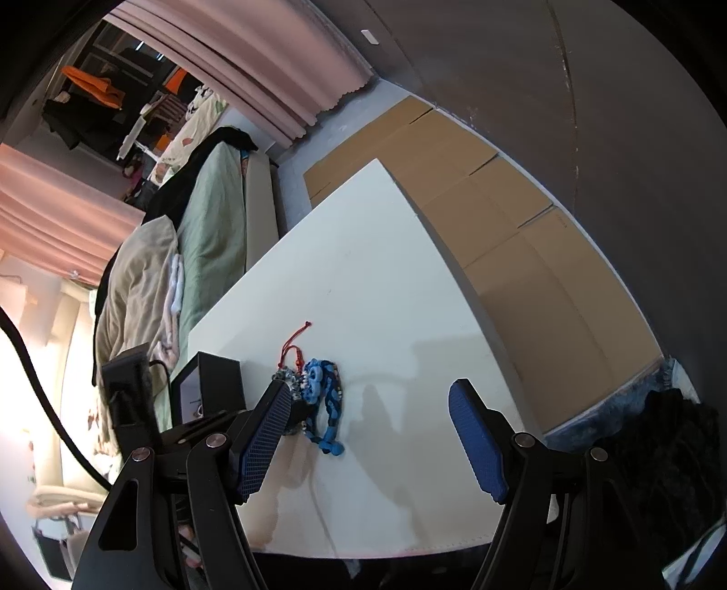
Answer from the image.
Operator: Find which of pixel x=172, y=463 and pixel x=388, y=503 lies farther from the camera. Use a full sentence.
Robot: Of the two, pixel x=172, y=463 and pixel x=388, y=503, the farther is pixel x=388, y=503.
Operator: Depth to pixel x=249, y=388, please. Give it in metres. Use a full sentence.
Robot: From the viewpoint of this photo, pixel x=249, y=388 is 0.296 m away.
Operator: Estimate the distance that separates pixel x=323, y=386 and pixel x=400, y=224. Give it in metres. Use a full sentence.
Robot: The distance from pixel x=323, y=386 to pixel x=400, y=224 is 0.154 m.
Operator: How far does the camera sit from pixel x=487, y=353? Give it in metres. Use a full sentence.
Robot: Looking through the camera, pixel x=487, y=353 is about 0.163 m away.
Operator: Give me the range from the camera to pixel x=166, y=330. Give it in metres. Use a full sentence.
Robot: The range from the camera to pixel x=166, y=330 is 0.494 m.
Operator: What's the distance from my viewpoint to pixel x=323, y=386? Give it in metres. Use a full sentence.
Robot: The camera sees pixel x=323, y=386 at a depth of 0.226 m.
